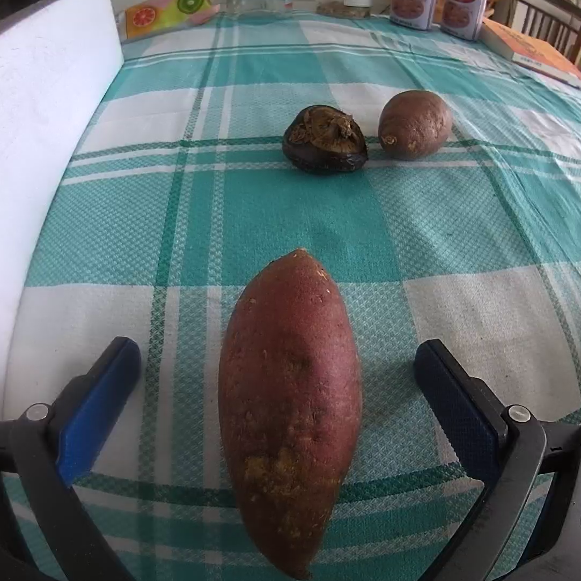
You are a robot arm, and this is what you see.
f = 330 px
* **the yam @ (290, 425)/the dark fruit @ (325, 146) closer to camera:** The yam
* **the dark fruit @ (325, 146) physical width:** 42 millimeters
